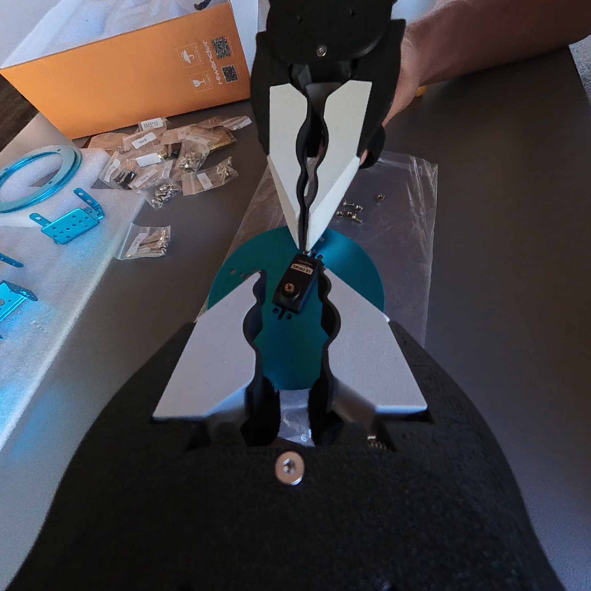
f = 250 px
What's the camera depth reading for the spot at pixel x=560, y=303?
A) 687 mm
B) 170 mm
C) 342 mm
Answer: B)
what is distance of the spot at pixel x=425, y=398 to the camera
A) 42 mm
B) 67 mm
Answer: B)
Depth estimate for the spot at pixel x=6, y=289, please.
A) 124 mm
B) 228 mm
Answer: B)
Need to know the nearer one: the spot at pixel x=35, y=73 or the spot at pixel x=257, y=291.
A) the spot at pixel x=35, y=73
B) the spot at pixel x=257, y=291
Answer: B)
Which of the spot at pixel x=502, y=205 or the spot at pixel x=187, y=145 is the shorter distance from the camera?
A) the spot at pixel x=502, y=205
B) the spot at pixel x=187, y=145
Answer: A)
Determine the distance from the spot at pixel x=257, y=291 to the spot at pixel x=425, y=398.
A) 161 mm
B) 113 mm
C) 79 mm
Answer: C)
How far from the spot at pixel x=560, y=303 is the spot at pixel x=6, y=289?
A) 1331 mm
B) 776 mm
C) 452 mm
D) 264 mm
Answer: C)
